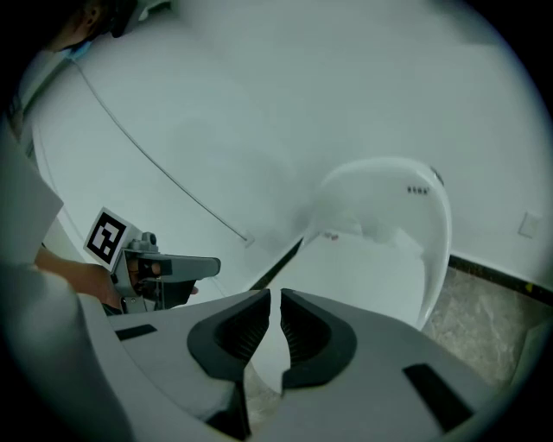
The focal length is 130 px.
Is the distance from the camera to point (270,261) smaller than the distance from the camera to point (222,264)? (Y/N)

N.

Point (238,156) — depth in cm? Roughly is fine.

76

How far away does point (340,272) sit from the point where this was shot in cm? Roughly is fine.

29

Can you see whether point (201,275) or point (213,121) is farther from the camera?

point (213,121)

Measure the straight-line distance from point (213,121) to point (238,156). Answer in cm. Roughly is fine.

28

